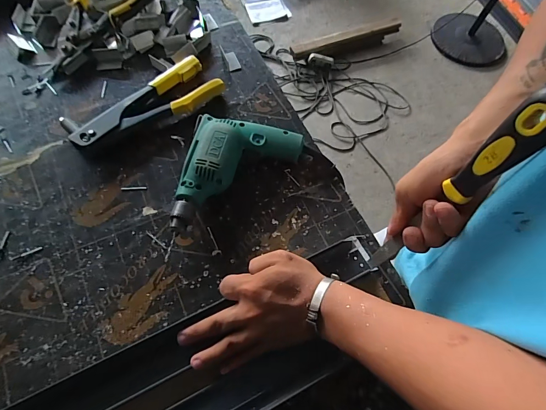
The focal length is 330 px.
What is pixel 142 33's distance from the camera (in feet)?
1.970

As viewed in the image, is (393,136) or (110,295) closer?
(110,295)

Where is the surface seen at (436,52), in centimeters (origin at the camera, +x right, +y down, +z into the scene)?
(89.3, -83.0, 179.7)

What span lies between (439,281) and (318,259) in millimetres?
134

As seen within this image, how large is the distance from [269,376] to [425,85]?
1.779 m

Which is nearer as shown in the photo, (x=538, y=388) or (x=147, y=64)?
(x=538, y=388)

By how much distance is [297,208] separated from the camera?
487 millimetres

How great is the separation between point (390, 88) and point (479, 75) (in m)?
0.521

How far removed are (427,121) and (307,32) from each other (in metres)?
0.804

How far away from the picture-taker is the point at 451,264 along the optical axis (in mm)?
297

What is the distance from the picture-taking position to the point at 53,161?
50.3cm

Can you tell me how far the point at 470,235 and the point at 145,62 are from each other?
582 mm

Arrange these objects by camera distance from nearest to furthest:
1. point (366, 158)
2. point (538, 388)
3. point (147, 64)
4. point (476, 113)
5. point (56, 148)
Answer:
point (538, 388) → point (476, 113) → point (56, 148) → point (147, 64) → point (366, 158)

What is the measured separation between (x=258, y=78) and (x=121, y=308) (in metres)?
0.429

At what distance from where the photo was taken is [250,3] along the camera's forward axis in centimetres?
185.5

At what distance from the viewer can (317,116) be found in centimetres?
154.9

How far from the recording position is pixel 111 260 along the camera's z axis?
445 mm

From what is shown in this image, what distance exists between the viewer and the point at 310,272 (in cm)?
35.4

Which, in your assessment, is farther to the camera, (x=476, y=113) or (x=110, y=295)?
(x=110, y=295)

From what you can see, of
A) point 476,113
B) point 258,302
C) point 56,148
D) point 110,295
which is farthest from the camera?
point 56,148

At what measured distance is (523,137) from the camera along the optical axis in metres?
0.217

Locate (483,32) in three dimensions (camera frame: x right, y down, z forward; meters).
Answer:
(1.169, -0.958, 1.836)

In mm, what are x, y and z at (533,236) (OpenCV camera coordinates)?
(182, 22, 231)
